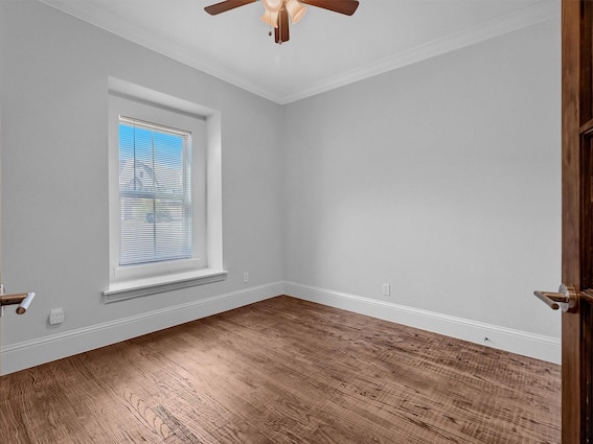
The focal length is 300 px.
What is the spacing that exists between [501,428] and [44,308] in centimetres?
291

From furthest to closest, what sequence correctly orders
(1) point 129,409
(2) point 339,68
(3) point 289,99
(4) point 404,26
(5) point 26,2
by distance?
1. (3) point 289,99
2. (2) point 339,68
3. (4) point 404,26
4. (5) point 26,2
5. (1) point 129,409

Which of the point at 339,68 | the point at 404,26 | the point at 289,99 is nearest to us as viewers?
the point at 404,26

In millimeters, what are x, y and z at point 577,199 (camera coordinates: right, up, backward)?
(630, 52, -699)

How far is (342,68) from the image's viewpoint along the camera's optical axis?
10.6ft

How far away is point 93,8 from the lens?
2215 mm

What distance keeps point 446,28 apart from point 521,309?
7.80 ft

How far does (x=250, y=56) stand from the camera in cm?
297

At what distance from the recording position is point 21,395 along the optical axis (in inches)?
66.4

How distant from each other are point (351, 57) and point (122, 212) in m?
2.72

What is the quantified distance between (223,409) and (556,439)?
1.66 meters

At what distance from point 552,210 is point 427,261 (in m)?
0.99

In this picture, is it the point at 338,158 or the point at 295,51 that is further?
the point at 338,158

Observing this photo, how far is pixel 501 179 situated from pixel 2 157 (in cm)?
361

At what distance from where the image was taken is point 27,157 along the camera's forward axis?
1.98 metres

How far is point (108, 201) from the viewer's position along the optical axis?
2.40m

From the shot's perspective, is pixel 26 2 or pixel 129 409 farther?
pixel 26 2

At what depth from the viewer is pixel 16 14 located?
1919mm

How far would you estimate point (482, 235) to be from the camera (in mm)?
2582

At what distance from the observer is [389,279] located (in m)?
3.09

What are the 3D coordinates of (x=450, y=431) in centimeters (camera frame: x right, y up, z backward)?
(76, -105, -152)

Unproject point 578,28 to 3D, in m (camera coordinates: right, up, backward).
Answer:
(0.63, 0.43, -0.70)

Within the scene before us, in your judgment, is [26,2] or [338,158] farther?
[338,158]
